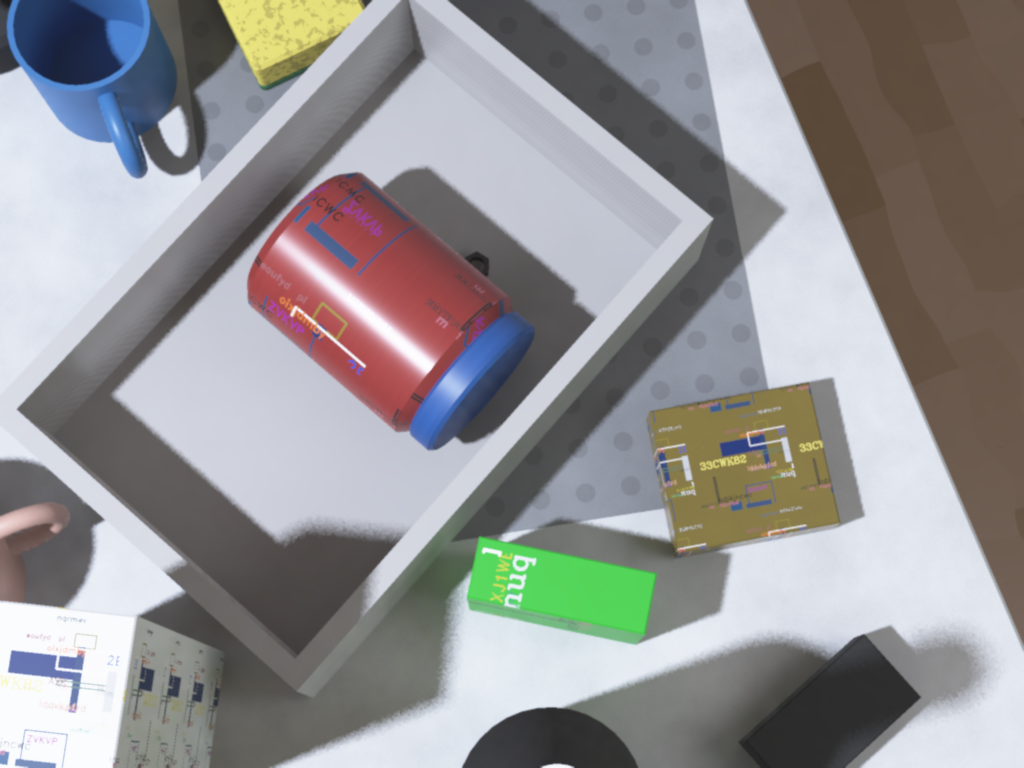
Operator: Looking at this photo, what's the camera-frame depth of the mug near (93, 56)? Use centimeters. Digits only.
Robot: 100
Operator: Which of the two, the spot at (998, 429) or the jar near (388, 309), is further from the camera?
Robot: spot at (998, 429)
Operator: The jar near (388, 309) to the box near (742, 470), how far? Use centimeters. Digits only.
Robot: 20
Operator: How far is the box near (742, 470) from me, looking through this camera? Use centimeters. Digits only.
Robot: 93
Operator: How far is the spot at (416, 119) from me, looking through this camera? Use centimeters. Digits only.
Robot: 99
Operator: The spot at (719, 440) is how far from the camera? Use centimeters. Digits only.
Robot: 93
